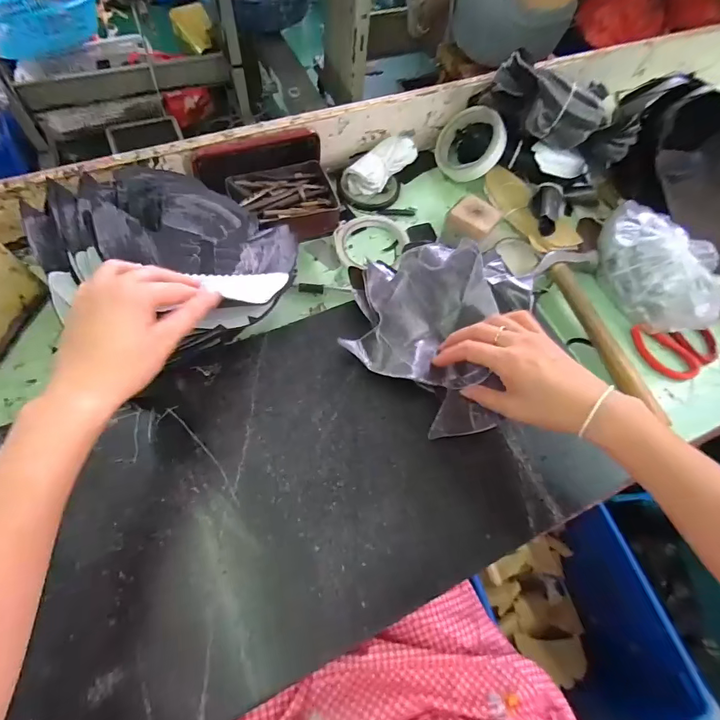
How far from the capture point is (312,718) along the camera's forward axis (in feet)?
1.157

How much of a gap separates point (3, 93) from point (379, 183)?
152.4cm

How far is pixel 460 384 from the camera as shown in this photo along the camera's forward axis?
0.410 metres

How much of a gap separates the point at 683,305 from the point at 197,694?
0.621m

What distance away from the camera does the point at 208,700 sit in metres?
0.299

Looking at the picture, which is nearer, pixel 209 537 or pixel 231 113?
pixel 209 537

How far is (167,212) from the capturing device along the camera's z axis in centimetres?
40.0

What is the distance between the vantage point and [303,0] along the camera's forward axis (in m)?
1.574

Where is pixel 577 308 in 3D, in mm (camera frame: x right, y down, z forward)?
(261, -62, 481)

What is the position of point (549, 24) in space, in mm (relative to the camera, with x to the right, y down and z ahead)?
(550, -973, 1159)

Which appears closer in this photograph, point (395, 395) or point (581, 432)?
point (581, 432)

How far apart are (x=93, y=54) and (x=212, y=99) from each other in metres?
0.613

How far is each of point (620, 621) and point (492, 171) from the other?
781 mm

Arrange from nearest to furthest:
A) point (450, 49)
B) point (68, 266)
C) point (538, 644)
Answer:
point (68, 266), point (538, 644), point (450, 49)

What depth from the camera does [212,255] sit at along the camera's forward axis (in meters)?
0.406

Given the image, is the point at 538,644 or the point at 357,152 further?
the point at 538,644

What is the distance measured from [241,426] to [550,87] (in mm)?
559

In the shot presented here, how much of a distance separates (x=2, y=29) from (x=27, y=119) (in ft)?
1.525

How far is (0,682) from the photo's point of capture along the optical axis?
205 millimetres

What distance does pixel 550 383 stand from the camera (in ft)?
1.069

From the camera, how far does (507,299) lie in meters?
0.447

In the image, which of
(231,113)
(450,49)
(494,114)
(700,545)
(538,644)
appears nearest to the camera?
(700,545)

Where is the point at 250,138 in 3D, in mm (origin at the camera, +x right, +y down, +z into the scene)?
(-134, -271, 488)
